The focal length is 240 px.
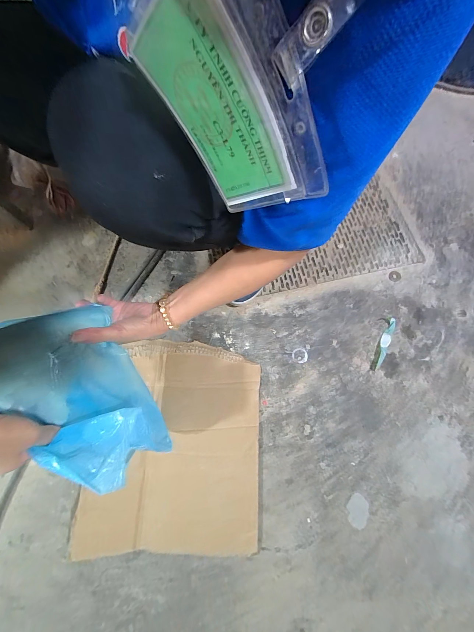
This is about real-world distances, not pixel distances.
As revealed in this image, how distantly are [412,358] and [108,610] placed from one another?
2.149ft

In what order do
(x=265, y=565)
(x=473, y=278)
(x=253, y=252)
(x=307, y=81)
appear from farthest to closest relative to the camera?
(x=473, y=278)
(x=265, y=565)
(x=253, y=252)
(x=307, y=81)

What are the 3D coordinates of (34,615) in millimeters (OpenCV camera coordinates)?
(-304, 450, 359)

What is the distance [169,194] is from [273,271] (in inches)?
6.61

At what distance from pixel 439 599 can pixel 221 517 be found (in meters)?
0.35

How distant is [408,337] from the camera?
1.558 feet

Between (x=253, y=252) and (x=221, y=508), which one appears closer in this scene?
(x=253, y=252)

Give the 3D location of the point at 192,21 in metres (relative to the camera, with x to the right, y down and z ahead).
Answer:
(-0.018, -0.117, 0.095)

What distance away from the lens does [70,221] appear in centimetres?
55.9

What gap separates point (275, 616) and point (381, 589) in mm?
167

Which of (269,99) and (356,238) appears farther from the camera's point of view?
(356,238)

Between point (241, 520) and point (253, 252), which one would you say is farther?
point (241, 520)

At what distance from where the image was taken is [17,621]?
0.36m

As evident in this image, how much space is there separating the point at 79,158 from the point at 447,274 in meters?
0.65

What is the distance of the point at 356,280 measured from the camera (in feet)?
1.66

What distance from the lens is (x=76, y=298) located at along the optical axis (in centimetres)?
50.6

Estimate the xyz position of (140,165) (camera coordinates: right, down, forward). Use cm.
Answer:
(-6.0, -9.4, 14.9)

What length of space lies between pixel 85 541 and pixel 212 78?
56.1cm

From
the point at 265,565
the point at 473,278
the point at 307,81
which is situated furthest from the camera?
the point at 473,278

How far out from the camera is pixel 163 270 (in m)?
0.52

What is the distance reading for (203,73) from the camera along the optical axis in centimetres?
11.1

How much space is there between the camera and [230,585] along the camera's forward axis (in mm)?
371

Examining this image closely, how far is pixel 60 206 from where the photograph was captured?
0.52 meters
